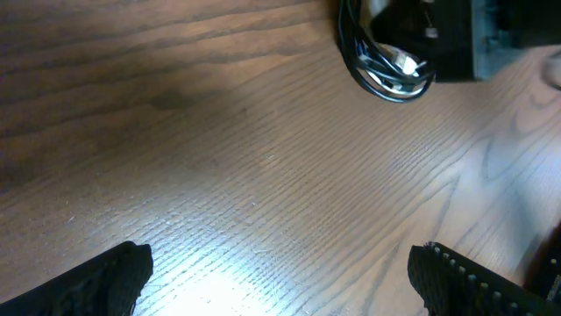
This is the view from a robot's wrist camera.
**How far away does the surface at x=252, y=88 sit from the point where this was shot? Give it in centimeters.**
18.8 cm from the camera.

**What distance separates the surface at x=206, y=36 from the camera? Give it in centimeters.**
Around 17.5 cm.

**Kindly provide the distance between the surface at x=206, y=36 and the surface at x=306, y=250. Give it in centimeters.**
Best guess: 15.7 cm.

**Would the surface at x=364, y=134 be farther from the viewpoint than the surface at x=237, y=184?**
Yes.

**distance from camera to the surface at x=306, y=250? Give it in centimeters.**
It's about 20.4 cm away.

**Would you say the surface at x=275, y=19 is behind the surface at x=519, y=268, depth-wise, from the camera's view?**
No.

